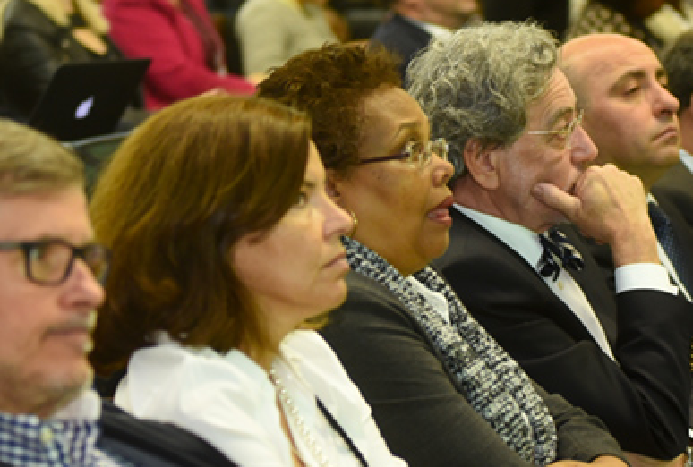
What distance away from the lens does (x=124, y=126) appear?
4.51m

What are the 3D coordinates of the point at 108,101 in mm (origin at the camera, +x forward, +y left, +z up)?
(4096, 598, 332)

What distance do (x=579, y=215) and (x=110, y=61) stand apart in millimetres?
1773

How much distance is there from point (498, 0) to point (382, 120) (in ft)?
12.2

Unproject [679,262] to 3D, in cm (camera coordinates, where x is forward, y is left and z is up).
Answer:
(286, -59, -5)

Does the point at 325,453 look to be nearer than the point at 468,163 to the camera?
Yes

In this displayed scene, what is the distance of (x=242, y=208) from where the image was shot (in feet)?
5.65

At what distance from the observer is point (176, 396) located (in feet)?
5.39

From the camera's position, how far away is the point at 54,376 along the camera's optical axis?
1.38 metres

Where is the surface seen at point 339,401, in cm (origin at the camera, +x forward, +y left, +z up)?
(191, 1, -20)

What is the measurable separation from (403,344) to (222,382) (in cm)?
49

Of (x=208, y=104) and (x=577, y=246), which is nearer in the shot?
(x=208, y=104)

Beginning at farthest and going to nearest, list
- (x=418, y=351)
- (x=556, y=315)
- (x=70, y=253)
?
(x=556, y=315), (x=418, y=351), (x=70, y=253)

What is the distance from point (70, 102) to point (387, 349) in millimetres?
2023

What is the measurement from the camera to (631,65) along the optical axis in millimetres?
3007

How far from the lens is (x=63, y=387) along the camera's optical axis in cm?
139

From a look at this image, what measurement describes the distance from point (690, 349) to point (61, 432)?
127 centimetres

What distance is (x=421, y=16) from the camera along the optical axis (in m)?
5.09

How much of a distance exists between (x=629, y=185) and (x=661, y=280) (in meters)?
0.18

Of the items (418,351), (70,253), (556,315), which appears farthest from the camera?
(556,315)

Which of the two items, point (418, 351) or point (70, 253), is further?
point (418, 351)

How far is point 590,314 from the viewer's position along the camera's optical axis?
2.60 metres

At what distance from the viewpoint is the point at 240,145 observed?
1.73m
